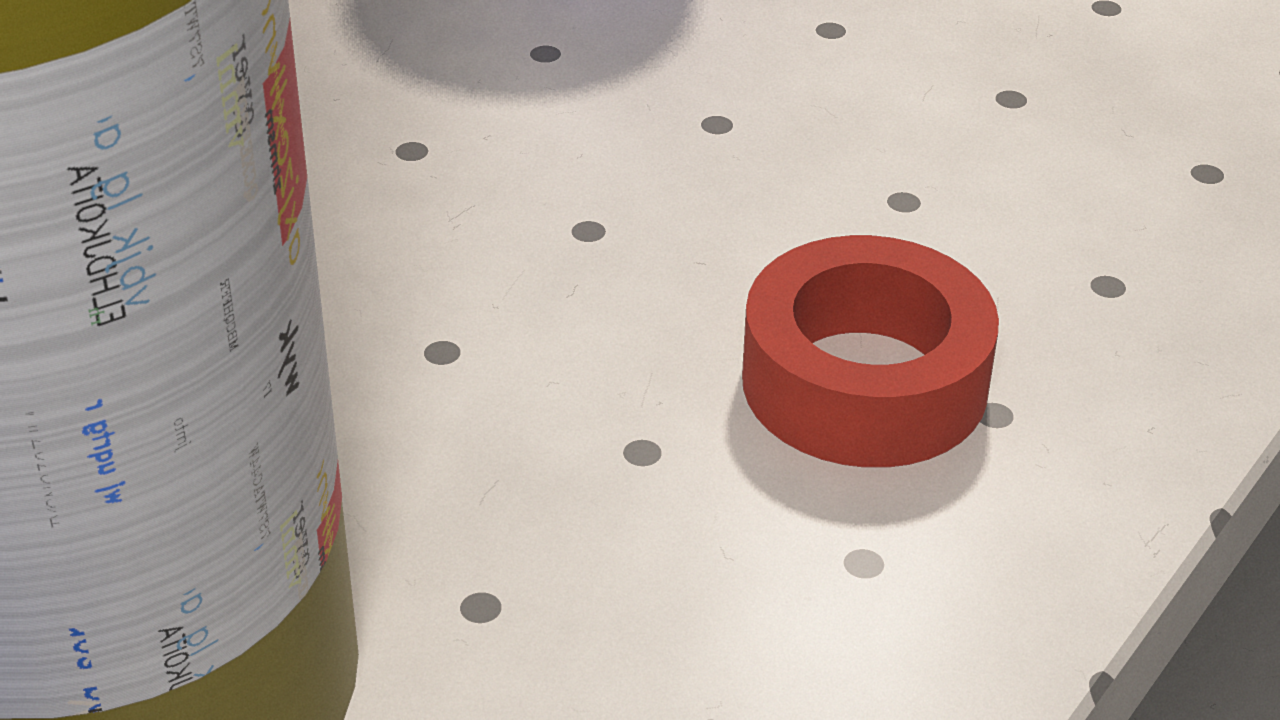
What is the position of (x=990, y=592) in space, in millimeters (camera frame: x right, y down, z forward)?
(66, 44, 411)

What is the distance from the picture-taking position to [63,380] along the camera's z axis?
0.293 m

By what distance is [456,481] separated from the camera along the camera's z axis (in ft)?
1.416

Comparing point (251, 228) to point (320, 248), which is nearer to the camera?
point (251, 228)

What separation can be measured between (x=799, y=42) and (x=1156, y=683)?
0.767 metres

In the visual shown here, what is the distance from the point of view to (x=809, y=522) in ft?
1.392

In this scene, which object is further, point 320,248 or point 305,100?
point 305,100

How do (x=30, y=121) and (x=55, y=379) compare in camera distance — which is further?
(x=55, y=379)

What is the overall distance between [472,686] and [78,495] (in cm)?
10.6

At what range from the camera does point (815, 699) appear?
0.391 m

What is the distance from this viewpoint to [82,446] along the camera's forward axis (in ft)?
0.989

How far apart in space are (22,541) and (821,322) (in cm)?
20.0

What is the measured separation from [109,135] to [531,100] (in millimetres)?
263

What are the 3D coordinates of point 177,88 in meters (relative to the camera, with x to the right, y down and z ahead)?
(-0.059, -0.034, 0.278)

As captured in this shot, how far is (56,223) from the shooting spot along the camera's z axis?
0.910ft

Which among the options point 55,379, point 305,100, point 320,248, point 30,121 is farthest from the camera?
point 305,100

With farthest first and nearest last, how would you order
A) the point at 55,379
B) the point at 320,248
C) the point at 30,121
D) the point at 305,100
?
the point at 305,100, the point at 320,248, the point at 55,379, the point at 30,121

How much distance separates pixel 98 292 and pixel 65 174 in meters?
0.020

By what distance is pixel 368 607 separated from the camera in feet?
1.332

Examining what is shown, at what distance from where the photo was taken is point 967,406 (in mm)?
435

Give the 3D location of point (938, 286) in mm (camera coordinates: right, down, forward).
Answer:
(61, -15, 449)

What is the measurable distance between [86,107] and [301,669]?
12.4cm

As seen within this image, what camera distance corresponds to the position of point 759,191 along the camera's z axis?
50.5 centimetres
